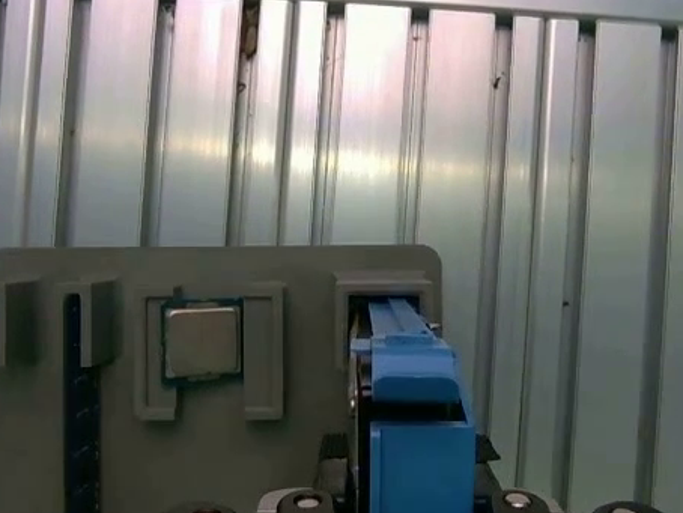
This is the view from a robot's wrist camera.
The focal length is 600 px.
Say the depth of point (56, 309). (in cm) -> Looks like 27.1 centimetres.
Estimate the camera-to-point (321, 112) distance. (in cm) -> Its depth is about 27.9 centimetres.
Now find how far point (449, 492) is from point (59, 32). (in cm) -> Somewhere around 27.0 centimetres.
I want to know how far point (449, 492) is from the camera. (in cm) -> Estimated at 11.9 centimetres.
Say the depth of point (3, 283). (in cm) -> 25.3 centimetres or so.
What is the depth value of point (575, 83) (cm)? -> Close to 27.7 centimetres.
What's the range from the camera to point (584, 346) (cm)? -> Roughly 27.8 centimetres.
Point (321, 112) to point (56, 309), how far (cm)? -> The distance is about 14.9 centimetres.
